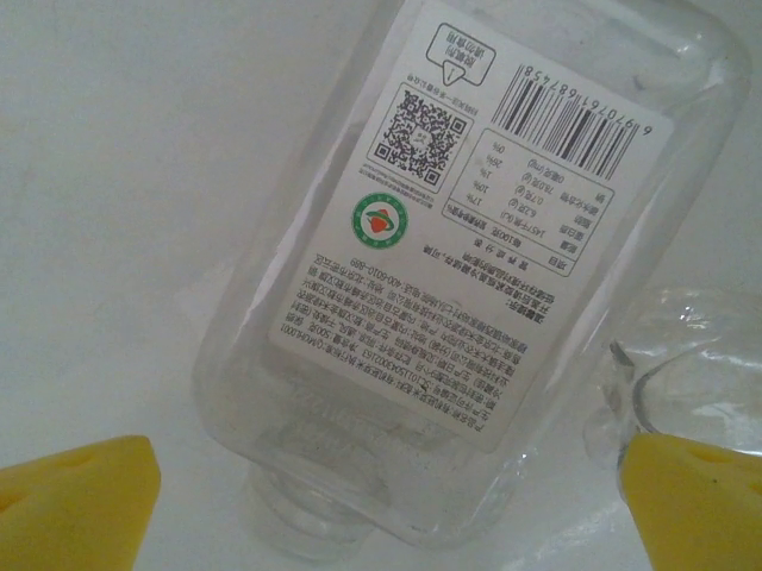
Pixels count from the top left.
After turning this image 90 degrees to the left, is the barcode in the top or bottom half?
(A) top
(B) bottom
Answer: (A) top
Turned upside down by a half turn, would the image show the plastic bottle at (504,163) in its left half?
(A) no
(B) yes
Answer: (B) yes
